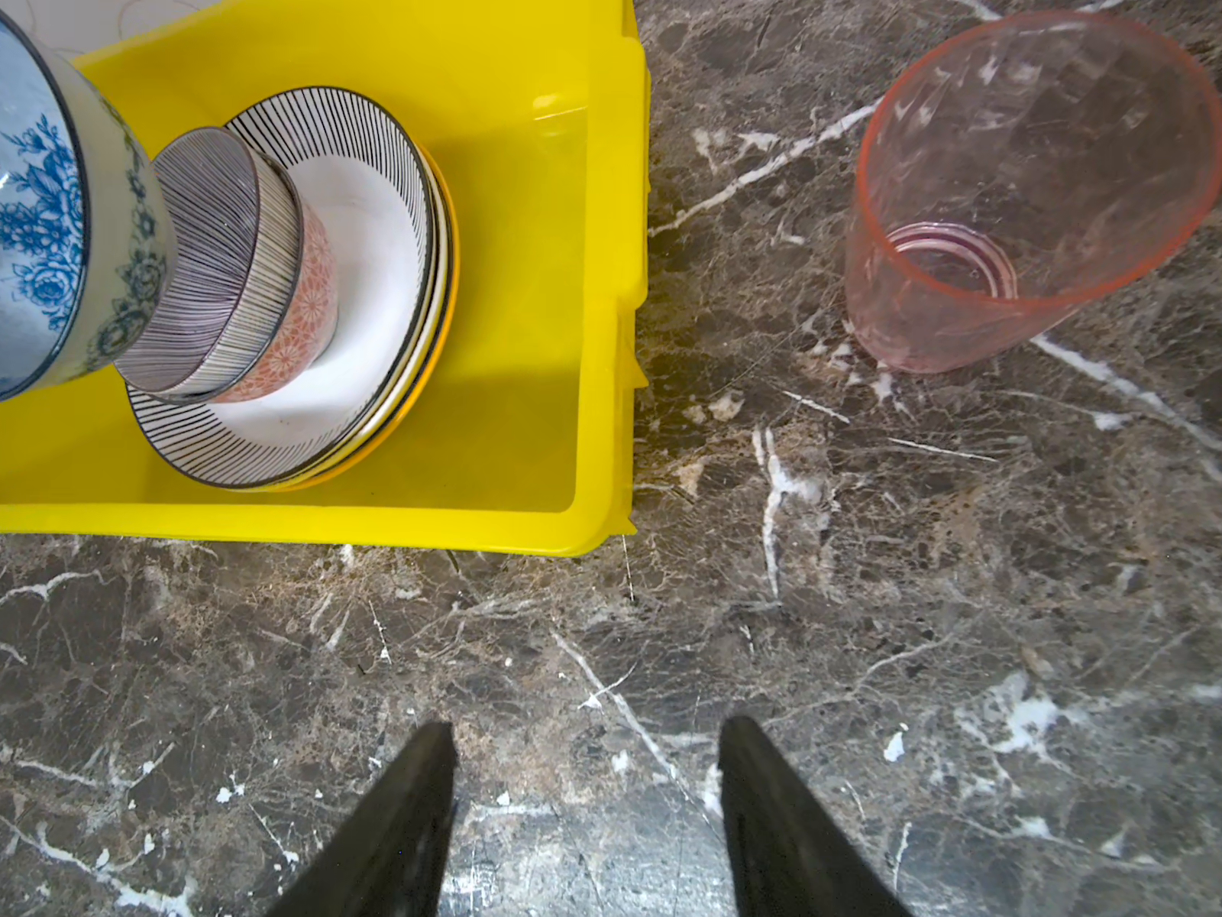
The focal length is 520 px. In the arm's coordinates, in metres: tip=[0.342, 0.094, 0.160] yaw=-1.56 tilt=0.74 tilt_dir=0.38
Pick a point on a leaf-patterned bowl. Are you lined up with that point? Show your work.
Leaf-patterned bowl: pixel (25, 297)
Where the gripper would land if it went straight down: (686, 641)
Gap right in the image ≈ -0.236 m
Gap up in the image ≈ 0.131 m
Image right, in the arm's axes = (cos(yaw), sin(yaw)) = (cos(-1.56), sin(-1.56)) = (0.011, -1.000)
Image up, in the arm's axes = (-sin(yaw), cos(yaw)) = (1.000, 0.011)
Move = gap right * image right + gap up * image up = -0.236 * (0.011, -1.000) + 0.131 * (1.000, 0.011) = (0.128, 0.237) m
Goal = tip + move = (0.342, 0.094) + (0.128, 0.237) = (0.470, 0.331) m
Length of the move = sqrt(0.128^2 + 0.237^2) = 0.269 m
Lined up (within 0.02 m)? 0.269 >= 0.02, so no
